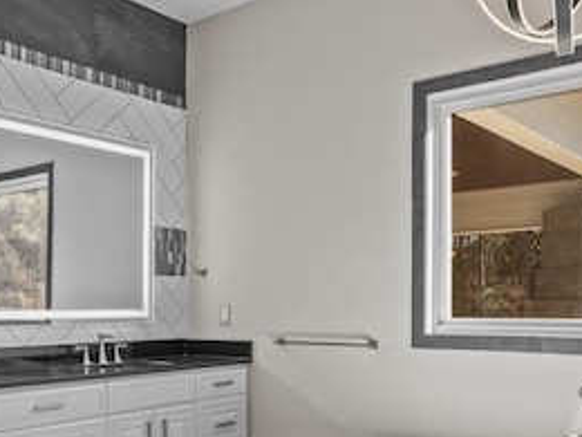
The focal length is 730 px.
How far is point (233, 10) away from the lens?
4.32m

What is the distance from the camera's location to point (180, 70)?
14.7 feet

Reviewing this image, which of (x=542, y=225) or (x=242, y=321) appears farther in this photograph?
(x=242, y=321)

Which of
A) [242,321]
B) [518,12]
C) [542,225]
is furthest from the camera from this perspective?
[242,321]

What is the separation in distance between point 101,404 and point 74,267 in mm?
818

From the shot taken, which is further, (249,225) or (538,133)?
(249,225)

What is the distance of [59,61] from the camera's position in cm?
378

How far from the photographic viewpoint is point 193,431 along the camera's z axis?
3.61 m

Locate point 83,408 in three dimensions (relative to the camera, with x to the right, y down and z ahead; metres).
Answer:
(-0.91, 0.84, 3.10)

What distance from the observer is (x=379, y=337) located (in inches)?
138

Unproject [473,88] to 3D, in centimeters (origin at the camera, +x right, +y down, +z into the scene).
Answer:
(81, -57, 337)

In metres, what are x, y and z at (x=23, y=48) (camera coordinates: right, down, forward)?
(-1.30, -0.81, 3.62)

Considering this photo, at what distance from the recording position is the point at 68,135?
3.75 metres

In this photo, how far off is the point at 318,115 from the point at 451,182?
2.67 feet

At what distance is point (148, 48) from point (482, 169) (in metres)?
2.05

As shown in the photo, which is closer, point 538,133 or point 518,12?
point 518,12

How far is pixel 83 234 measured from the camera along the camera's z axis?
3780mm

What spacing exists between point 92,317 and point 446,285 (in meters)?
1.81

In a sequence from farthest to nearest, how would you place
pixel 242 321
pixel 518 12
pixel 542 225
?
pixel 242 321 > pixel 542 225 > pixel 518 12

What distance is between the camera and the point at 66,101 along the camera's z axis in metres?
3.78

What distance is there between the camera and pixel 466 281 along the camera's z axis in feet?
11.1

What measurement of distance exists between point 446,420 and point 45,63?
2598 mm

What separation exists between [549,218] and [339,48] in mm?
1374
